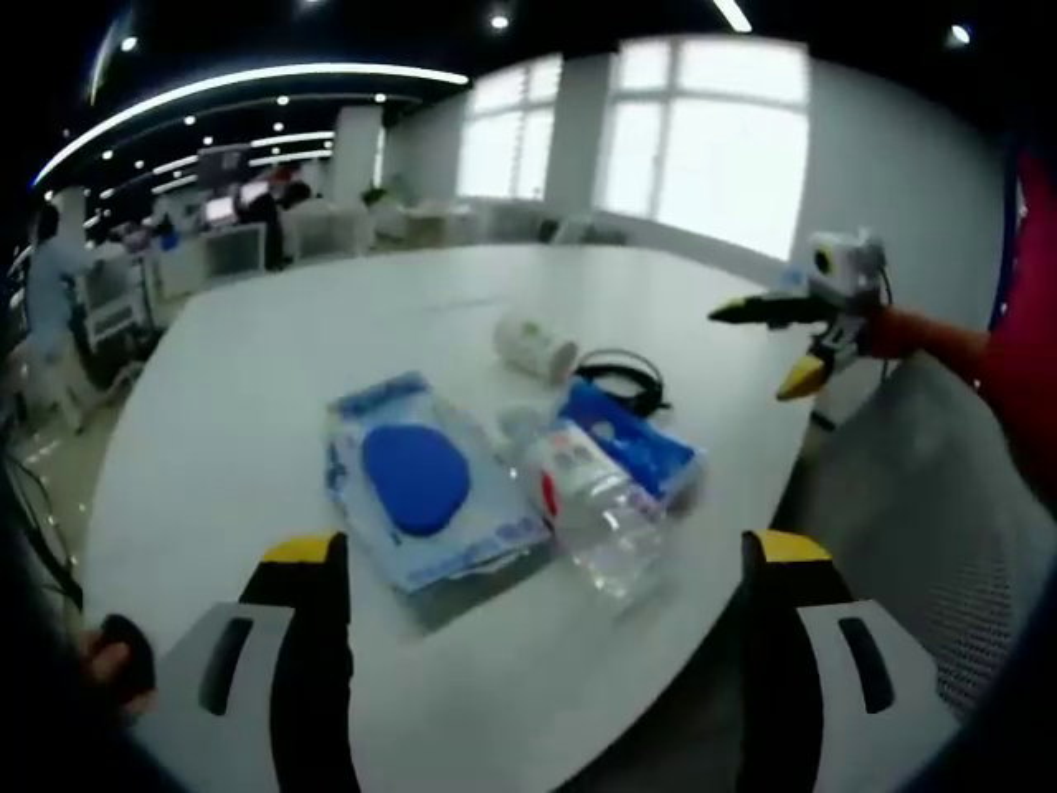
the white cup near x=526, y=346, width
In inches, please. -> 2.0 in
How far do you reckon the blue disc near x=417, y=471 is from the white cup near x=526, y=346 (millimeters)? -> 195 mm
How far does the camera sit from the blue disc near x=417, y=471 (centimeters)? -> 23.9 cm
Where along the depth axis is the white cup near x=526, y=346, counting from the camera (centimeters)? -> 38.5 cm
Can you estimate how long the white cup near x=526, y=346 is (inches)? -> 3.8 in
